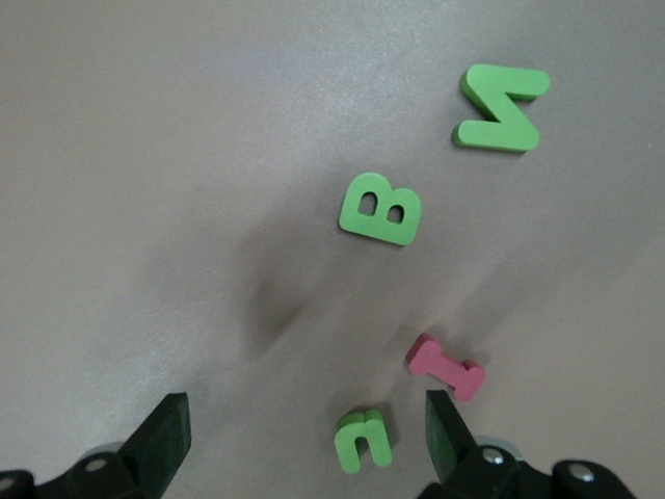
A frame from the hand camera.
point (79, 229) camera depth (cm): 16.8
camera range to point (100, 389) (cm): 18.1
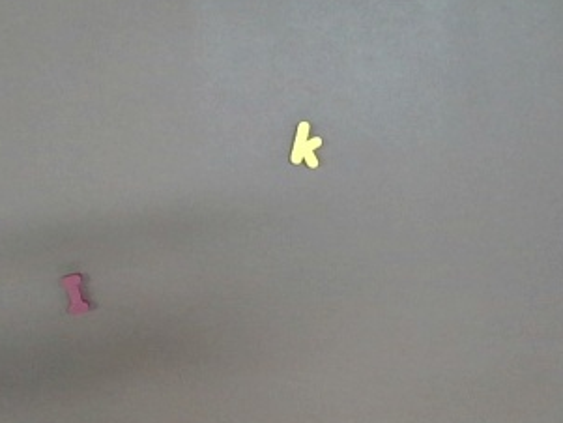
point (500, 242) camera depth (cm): 60.4
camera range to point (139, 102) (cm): 57.3
